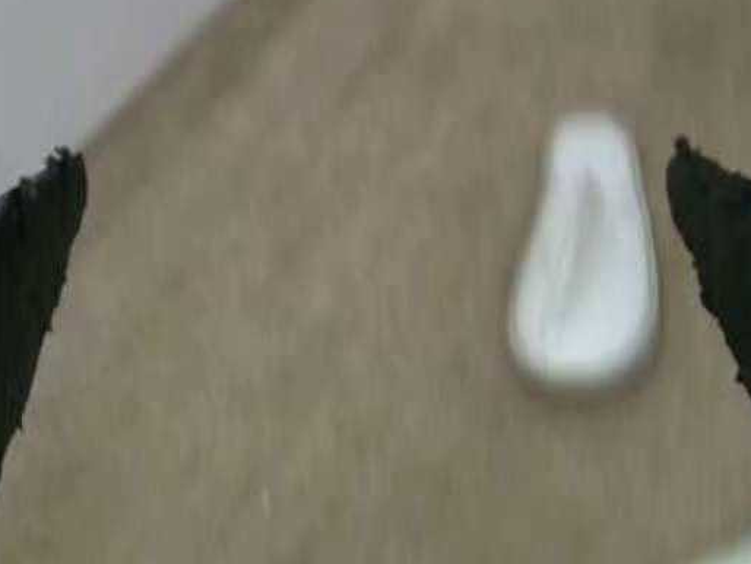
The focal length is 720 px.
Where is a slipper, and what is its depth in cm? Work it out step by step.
Location: (588, 254)
Edge pixels: (523, 252), (655, 252)
Size in the image = 655 - 523 = 132 px
Physical size ≈ 10.2 cm
Depth = focal length × physical size / size in the image = 720 × 10.2 / 132 = 55.6 cm
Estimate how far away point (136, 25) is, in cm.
102.4
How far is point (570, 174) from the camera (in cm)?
64.6
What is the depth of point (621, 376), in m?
0.52
